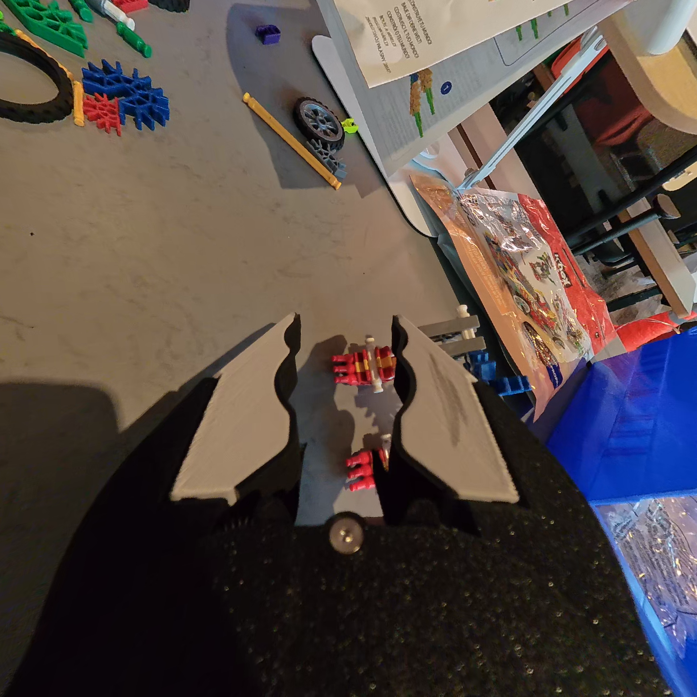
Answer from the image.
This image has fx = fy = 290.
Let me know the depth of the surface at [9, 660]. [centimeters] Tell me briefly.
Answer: About 8.7cm from the camera.
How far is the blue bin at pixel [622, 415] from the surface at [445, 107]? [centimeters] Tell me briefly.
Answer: Somewhere around 27.1cm.
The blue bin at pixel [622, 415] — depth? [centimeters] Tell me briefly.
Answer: Depth: 24.0cm.
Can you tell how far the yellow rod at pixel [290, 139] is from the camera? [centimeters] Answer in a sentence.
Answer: Its depth is about 21.4cm.
